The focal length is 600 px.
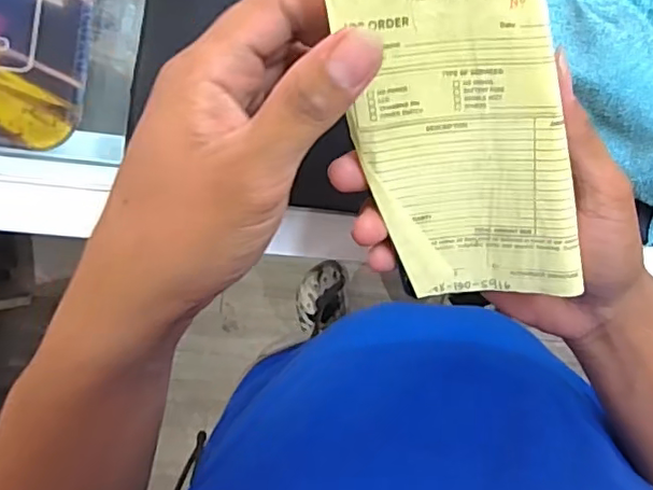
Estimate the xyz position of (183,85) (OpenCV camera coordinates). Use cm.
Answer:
(-4.7, -5.6, 21.9)

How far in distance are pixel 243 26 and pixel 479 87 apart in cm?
9.0

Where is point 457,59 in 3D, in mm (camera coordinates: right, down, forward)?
(50, -71, 220)

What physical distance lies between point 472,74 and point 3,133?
24.9 centimetres

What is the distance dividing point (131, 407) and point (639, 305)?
235 mm

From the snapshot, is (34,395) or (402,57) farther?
(34,395)

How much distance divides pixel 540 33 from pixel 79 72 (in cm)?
24.7

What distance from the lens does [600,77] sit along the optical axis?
272 mm

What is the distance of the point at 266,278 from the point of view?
142.6 cm

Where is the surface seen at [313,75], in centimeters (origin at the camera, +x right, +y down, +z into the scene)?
(-0.3, -5.8, 20.5)

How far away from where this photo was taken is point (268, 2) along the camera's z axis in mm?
228

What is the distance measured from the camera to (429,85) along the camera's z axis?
8.93 inches

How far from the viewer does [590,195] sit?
0.243 meters

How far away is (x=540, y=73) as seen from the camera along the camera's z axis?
0.697ft

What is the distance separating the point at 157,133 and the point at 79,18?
0.532 ft

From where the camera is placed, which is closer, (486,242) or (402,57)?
(402,57)

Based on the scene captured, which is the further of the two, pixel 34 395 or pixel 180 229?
pixel 34 395

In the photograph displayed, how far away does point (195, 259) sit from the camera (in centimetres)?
21.9

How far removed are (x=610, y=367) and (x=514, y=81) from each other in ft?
0.567

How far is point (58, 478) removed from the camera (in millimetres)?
269

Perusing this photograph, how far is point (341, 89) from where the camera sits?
20.7 cm
